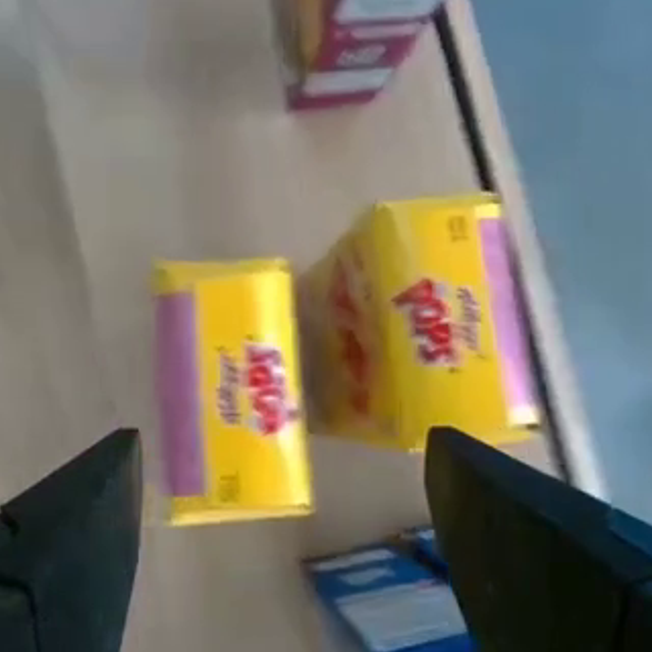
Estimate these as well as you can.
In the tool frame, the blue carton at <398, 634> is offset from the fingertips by 4 cm right, 9 cm down and 6 cm forward.
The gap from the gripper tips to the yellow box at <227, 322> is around 7 cm.
